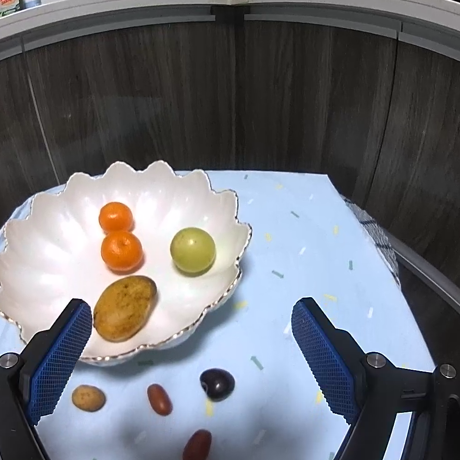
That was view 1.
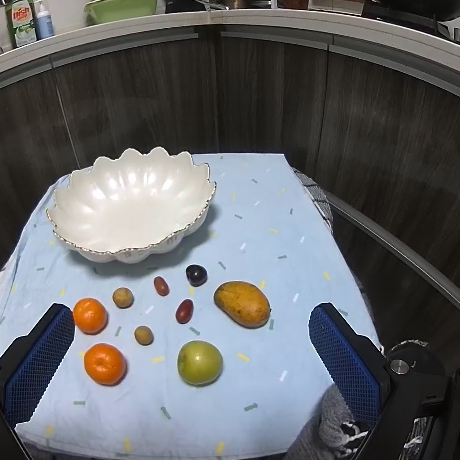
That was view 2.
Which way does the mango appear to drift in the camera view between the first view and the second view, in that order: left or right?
right

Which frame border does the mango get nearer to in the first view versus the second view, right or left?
left

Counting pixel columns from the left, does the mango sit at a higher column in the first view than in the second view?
no

